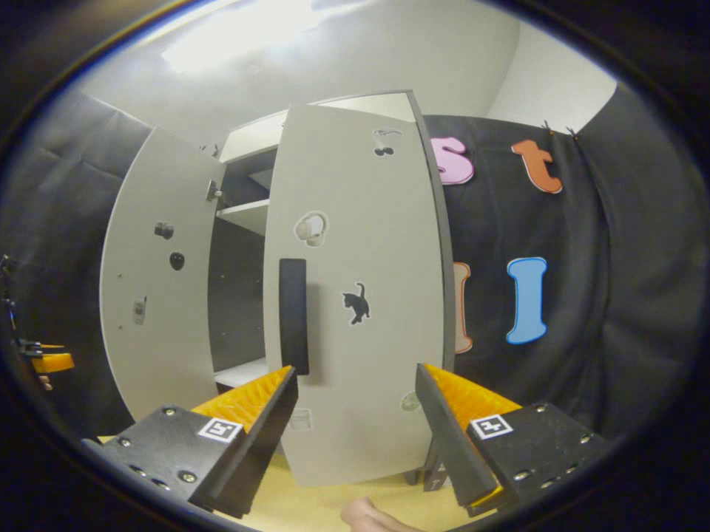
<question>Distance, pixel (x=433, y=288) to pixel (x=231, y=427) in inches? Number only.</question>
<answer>12.9</answer>
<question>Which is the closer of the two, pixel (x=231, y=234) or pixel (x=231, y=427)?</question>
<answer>pixel (x=231, y=427)</answer>
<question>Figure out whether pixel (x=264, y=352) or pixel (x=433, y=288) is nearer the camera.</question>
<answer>pixel (x=433, y=288)</answer>
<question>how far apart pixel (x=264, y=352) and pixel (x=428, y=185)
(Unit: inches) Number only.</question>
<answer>27.5</answer>
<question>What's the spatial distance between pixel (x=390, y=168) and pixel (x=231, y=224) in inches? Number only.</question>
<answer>17.5</answer>
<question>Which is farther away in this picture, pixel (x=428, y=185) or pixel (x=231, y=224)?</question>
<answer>pixel (x=231, y=224)</answer>
